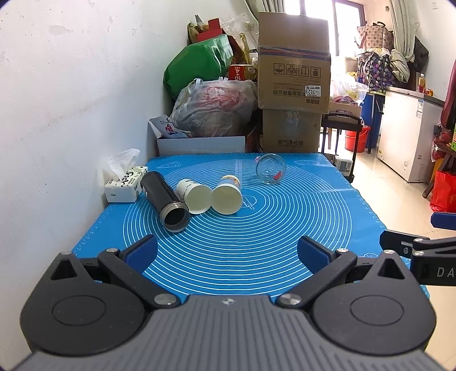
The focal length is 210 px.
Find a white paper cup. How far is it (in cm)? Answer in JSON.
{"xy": [227, 196], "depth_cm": 45.9}
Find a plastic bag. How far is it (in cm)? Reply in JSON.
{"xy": [208, 108], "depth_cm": 84.1}
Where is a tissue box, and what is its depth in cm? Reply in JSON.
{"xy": [125, 189], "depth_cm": 51.4}
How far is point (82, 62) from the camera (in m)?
0.372
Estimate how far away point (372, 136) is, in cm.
210.9
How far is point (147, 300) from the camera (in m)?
0.058
